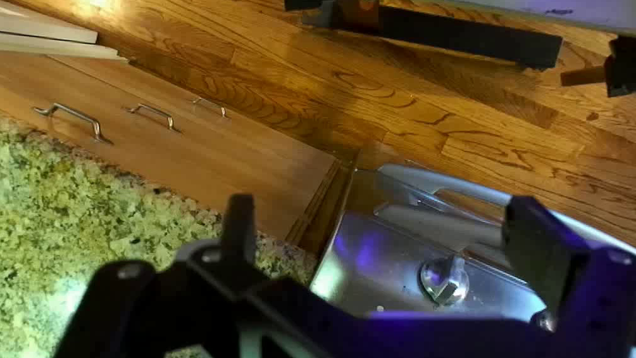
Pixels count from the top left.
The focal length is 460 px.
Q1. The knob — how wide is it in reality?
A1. 0.049 m.

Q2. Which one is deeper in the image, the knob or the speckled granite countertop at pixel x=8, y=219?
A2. The speckled granite countertop.

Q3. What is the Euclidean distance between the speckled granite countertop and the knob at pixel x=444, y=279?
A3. 0.506 m.

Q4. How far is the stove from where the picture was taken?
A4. 0.497 m.

